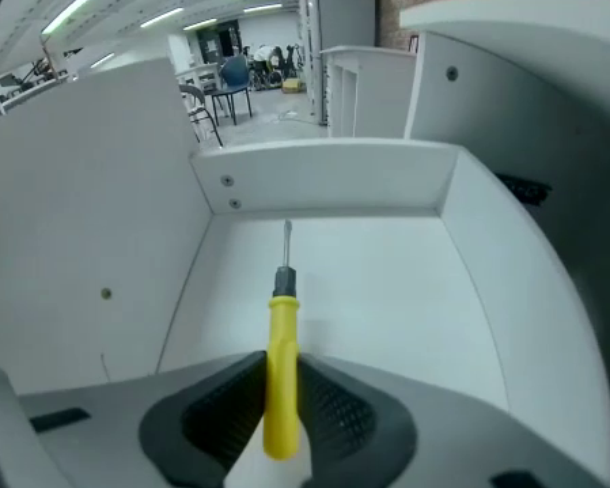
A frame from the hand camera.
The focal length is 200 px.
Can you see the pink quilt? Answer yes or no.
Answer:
No.
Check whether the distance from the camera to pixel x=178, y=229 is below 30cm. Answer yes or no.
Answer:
Yes.
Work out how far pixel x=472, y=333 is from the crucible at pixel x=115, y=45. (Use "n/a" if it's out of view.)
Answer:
n/a
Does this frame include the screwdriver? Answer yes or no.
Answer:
Yes.
